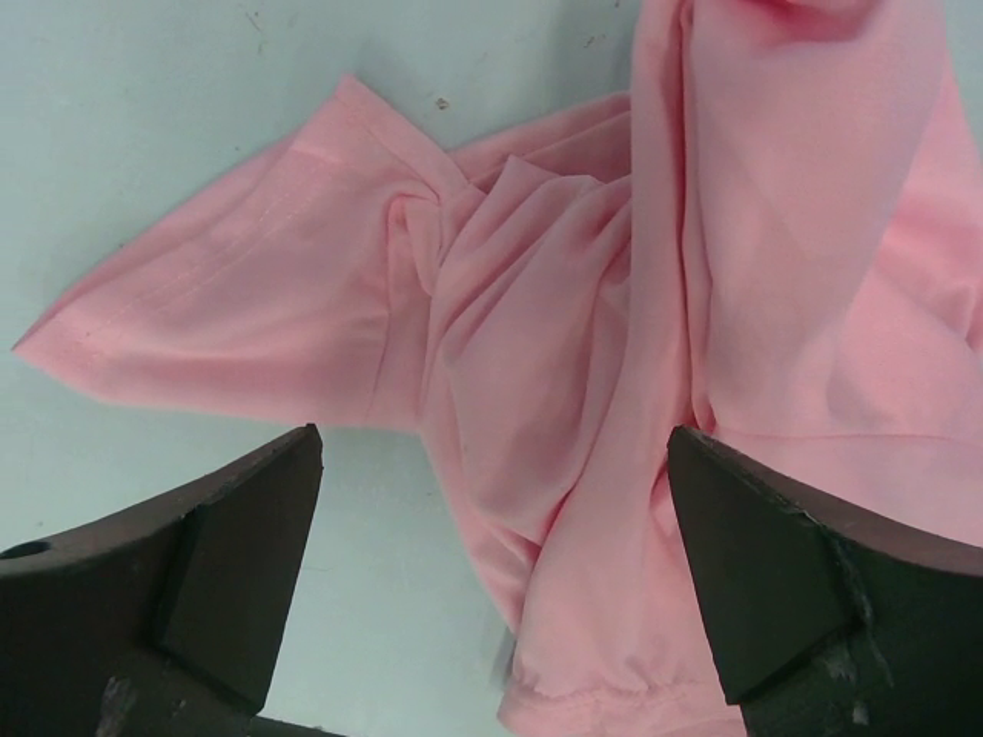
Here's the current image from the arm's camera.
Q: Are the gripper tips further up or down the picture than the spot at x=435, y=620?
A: up
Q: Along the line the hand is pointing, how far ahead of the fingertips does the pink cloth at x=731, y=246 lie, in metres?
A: approximately 0.042 metres
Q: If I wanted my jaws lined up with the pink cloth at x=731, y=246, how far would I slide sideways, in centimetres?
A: right by 6.2 centimetres
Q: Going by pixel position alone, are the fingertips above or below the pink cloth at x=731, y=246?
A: below
